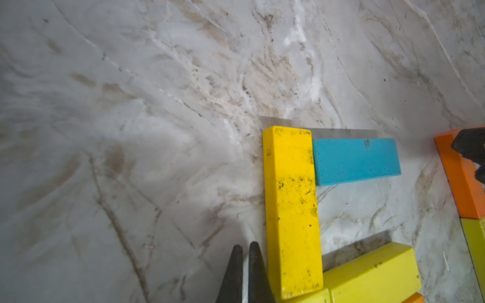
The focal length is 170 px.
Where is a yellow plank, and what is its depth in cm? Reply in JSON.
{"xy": [379, 277], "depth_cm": 11.6}
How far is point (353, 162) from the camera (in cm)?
12.2
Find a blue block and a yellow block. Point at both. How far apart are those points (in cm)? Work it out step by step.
Blue block: at (349, 160), depth ≈ 12.1 cm
Yellow block: at (295, 269), depth ≈ 9.5 cm
Offset in the image plane ≈ 7.3 cm
Depth offset = 12.1 - 9.5 = 2.6 cm
Distance = √(offset in the image plane² + depth offset²) = √(7.3² + 2.6²) = 7.7 cm
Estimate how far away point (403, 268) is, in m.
0.125
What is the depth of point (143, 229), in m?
0.084
